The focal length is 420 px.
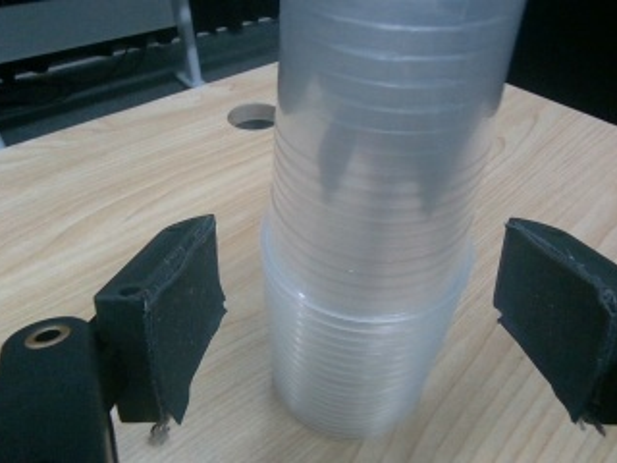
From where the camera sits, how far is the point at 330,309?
118 millimetres

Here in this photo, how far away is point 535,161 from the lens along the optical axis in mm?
336

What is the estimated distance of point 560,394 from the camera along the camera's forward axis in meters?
0.079

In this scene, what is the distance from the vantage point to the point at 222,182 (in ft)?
1.019

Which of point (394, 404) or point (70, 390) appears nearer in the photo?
point (70, 390)

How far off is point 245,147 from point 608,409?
309 mm

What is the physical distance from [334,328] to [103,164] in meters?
0.273

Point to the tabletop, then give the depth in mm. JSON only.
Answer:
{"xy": [56, 211], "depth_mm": 286}

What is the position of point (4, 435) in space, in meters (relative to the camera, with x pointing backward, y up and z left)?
(-0.048, -0.023, 0.035)

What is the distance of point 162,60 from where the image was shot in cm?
193.1

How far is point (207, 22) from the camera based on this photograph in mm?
2068

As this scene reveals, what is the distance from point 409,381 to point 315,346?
45mm

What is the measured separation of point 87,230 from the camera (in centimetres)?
27.3

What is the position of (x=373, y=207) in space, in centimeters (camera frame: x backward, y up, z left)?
(-9.9, 0.6, -1.5)

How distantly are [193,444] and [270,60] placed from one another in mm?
2126

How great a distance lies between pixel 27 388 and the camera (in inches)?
2.18

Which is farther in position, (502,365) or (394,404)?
(502,365)

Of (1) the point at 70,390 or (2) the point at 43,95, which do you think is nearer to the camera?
(1) the point at 70,390
